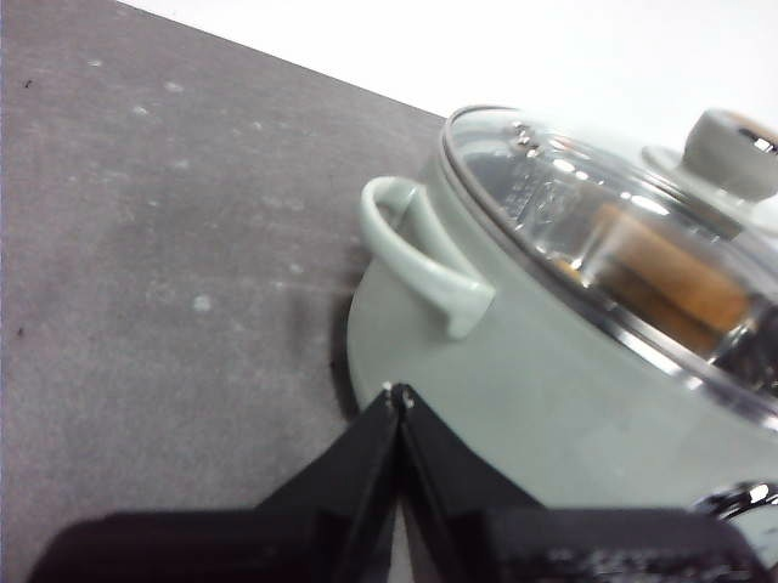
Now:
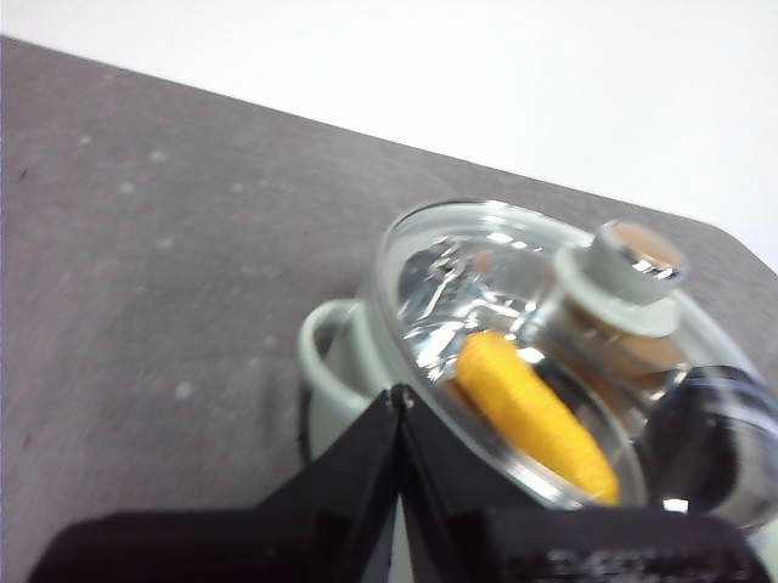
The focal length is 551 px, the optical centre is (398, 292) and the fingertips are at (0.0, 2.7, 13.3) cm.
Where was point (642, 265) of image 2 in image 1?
[761, 144]
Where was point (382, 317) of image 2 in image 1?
[454, 190]
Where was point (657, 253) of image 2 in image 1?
[770, 136]
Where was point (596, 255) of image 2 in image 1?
[703, 138]
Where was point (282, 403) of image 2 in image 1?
[312, 329]
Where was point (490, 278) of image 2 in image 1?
[549, 208]
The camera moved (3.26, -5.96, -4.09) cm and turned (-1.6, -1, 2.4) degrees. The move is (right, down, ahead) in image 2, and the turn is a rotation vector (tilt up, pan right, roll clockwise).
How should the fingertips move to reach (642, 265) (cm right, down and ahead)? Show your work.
In image 1: (761, 144)
Lens distortion: small
With the camera's turn undone = (761, 144) rotated by (1.6, 1, -2.4) degrees = (771, 110)
Parallax in y = 110 - 265 = -155 px
Pixels from centre = 110 - 292 = -182 px
Depth = (focal length · move down - pixels from centre · move ahead) / parallax = (551 · (-5.96) - (-182) · (-4.09)) / (-155) = (-3283.96 - 744.38) / (-155) = -4028.34 / (-155) = 26.0 cm
Right of the camera = (x - centre x) · depth / focal length = (642 - 398) · 26.0 / 551 = 11.5 cm
Down from the camera = (y - centre y) · depth / focal length = (265 - 292) · 26.0 / 551 = -1.3 cm
Offset = (right, down, depth) - fingertips = (11.5, -1.3, 26.0) - (0.0, 2.7, 13.3) = (11.5, -4.0, 12.7) cm
Would closing now pinch that exact spot? no
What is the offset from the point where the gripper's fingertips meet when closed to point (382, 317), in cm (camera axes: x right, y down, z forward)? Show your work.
In image 1: (454, 190)
Lens distortion: small
With the camera's turn undone = (454, 190) rotated by (1.6, 1, -2.4) degrees = (459, 171)
Parallax in y = 171 - 317 = -146 px
Pixels from centre = 171 - 292 = -121 px
Depth = (focal length · move down - pixels from centre · move ahead) / parallax = (551 · (-5.96) - (-121) · (-4.09)) / (-146) = (-3283.96 - 494.89) / (-146) = -3778.85 / (-146) = 25.9 cm
Right of the camera = (x - centre x) · depth / focal length = (382 - 398) · 25.9 / 551 = -0.8 cm
Down from the camera = (y - centre y) · depth / focal length = (317 - 292) · 25.9 / 551 = 1.2 cm
Offset = (right, down, depth) - fingertips = (-0.8, 1.2, 25.9) - (0.0, 2.7, 13.3) = (-0.8, -1.5, 12.6) cm
Would closing now pinch that exact spot? no
